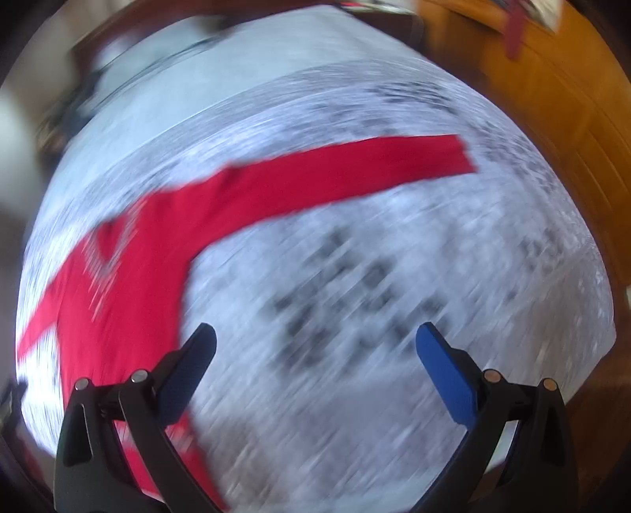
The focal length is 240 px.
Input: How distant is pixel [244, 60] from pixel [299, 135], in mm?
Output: 548 millimeters
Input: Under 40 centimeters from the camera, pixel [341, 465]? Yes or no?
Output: Yes
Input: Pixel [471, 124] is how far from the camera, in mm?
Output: 328 millimeters
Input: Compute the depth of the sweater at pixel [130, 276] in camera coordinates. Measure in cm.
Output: 31.9 centimeters
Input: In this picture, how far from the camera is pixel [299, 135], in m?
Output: 0.369 meters
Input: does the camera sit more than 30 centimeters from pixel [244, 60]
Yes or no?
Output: Yes
